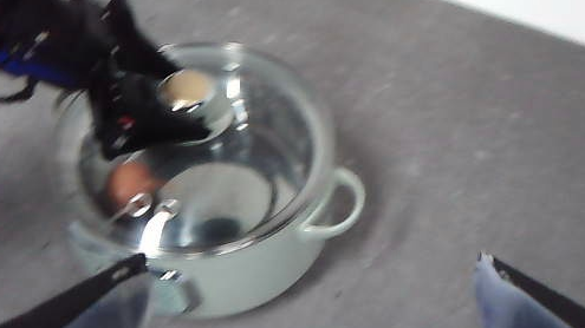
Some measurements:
If the image were rotated 180 degrees, which side of the lid would the handle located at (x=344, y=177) be on, right or left? left
If the lid should be pushed toward the handle, do the fingers go on its left or right side in the camera image? left
